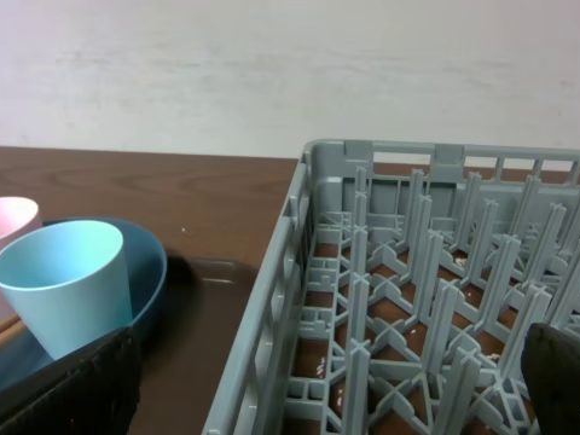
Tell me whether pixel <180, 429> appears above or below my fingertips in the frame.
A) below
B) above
A) below
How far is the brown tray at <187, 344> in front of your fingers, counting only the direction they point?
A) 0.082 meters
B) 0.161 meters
B) 0.161 meters
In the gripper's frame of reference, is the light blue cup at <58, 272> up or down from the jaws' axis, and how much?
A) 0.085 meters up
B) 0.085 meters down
B) 0.085 meters down
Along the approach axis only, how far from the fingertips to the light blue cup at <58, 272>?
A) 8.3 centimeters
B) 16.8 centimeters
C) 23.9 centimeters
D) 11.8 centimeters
B) 16.8 centimeters
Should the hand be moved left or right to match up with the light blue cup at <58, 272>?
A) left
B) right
A) left
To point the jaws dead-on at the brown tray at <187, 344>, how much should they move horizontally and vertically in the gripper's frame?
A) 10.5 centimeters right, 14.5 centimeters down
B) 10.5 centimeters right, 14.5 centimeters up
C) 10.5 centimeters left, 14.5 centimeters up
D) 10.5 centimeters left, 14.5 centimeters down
D) 10.5 centimeters left, 14.5 centimeters down
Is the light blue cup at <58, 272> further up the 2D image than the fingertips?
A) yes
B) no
A) yes
